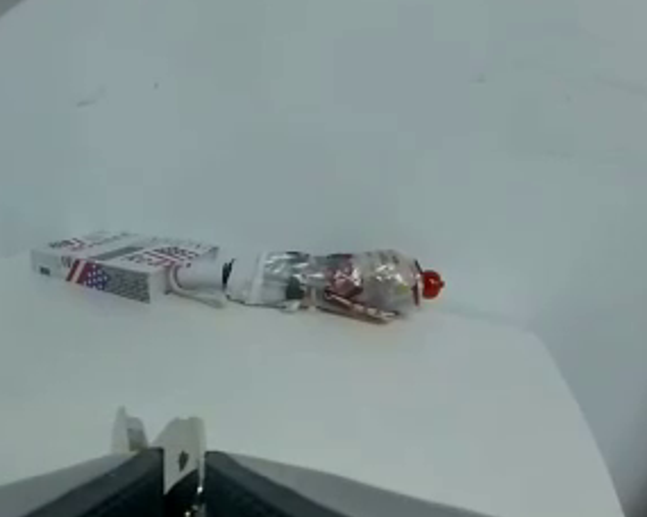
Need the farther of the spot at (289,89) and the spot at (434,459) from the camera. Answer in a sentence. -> The spot at (289,89) lies farther out.
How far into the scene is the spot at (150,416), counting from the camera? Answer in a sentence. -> I'd say 7.2 in.
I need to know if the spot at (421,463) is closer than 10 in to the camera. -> Yes
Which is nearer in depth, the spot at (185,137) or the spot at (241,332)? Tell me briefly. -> the spot at (241,332)
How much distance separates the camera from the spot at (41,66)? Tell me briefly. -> Somewhere near 19.5 in.
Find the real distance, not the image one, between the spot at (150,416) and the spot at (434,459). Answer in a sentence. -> I get 7.1 in.
